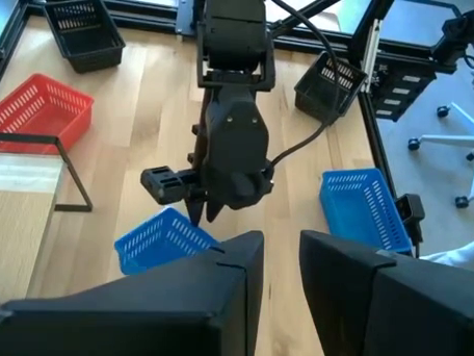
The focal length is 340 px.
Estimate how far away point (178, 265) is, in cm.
6.6
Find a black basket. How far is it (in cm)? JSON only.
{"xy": [90, 42], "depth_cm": 68.7}
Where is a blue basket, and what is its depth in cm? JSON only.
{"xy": [363, 218], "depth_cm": 61.8}
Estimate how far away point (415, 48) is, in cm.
91.8
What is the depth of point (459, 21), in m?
0.82
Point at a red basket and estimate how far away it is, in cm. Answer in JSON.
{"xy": [44, 109], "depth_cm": 58.5}
